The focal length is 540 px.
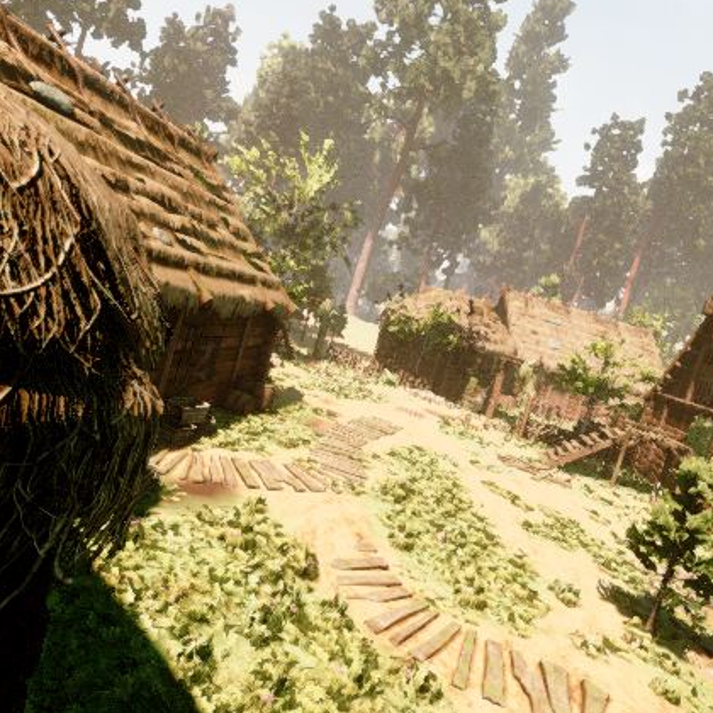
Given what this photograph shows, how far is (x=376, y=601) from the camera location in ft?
30.0

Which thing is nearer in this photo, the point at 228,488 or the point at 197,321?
the point at 228,488

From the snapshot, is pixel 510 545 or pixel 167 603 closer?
pixel 167 603

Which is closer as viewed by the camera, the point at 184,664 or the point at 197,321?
the point at 184,664

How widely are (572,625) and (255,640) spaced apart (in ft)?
21.7

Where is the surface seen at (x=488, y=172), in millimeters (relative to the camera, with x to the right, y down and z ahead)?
(18359, -25927, 75510)

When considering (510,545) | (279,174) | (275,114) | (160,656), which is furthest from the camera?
(275,114)

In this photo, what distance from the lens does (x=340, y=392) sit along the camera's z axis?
22.7 meters

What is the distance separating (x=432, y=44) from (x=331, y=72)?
14539mm

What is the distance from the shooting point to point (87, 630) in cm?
591

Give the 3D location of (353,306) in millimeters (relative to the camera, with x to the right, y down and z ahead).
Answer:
(-391, -6643, 70457)

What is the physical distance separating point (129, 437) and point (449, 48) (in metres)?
68.7

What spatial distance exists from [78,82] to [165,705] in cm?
1225

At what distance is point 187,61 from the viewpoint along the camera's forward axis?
200 feet

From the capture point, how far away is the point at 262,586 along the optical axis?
8.04 metres

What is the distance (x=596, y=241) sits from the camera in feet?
238

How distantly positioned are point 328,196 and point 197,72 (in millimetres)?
22219

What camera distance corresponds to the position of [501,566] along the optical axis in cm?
1184

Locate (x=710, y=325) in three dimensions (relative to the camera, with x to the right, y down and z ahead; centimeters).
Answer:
(1437, -132, 2220)

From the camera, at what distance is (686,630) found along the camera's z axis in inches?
465

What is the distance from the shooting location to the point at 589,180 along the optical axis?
252 ft

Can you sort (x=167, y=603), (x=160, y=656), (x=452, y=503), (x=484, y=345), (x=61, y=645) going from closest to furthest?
(x=61, y=645)
(x=160, y=656)
(x=167, y=603)
(x=452, y=503)
(x=484, y=345)

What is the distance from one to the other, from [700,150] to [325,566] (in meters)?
79.7
